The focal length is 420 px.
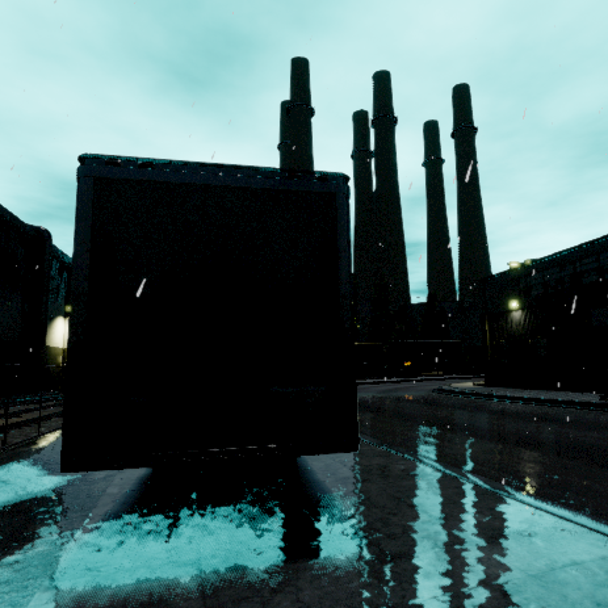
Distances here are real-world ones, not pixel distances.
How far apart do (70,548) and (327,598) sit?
9.11ft

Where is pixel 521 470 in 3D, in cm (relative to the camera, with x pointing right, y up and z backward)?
(403, -307, -742)

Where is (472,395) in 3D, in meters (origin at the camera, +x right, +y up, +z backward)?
(9.98, -5.42, -24.03)

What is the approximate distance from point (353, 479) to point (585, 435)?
26.4 ft

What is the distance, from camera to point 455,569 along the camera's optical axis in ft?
11.2

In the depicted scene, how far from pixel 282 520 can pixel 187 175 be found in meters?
3.87

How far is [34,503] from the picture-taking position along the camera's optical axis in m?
7.52

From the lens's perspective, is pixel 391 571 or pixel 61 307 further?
pixel 61 307

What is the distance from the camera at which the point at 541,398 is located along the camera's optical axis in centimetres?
1873

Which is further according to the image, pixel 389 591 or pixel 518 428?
pixel 518 428

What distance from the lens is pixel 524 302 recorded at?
85.8 ft

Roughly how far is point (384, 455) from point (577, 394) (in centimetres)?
1758

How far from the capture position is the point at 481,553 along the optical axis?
3.68 meters

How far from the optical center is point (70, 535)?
5958 millimetres

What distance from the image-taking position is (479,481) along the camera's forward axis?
5863 millimetres

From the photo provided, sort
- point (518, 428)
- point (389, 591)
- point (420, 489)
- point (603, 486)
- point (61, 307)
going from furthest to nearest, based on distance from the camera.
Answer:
1. point (61, 307)
2. point (518, 428)
3. point (603, 486)
4. point (420, 489)
5. point (389, 591)

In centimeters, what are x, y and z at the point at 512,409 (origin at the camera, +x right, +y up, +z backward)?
(900, -450, -1736)

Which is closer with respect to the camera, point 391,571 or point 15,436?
point 391,571

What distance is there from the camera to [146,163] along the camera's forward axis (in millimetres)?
4196

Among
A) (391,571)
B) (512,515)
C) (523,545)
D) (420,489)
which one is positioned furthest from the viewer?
(420,489)

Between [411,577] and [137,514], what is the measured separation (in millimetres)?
3487

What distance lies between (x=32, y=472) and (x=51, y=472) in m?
0.38

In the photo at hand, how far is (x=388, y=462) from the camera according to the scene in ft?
24.1
